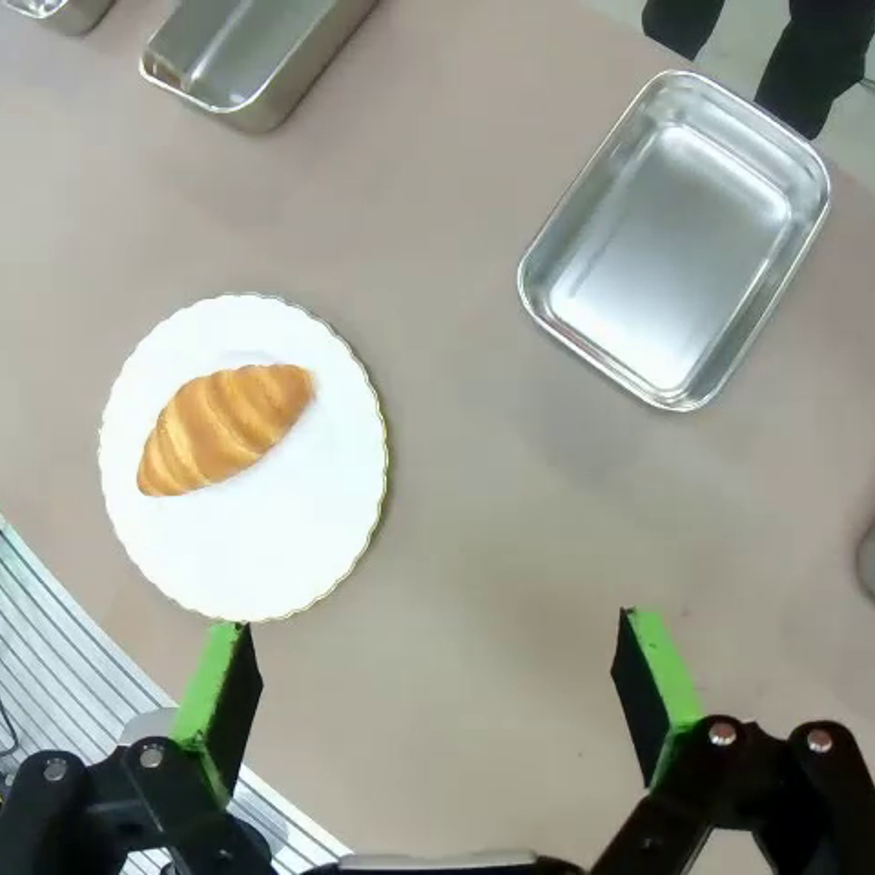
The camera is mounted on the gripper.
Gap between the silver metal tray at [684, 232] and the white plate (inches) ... 4.2 inches
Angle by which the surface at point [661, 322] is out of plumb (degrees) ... 87 deg
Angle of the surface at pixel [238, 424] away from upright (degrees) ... 71 deg
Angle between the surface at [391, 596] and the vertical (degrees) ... 90 deg
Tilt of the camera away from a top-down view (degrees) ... 10 deg
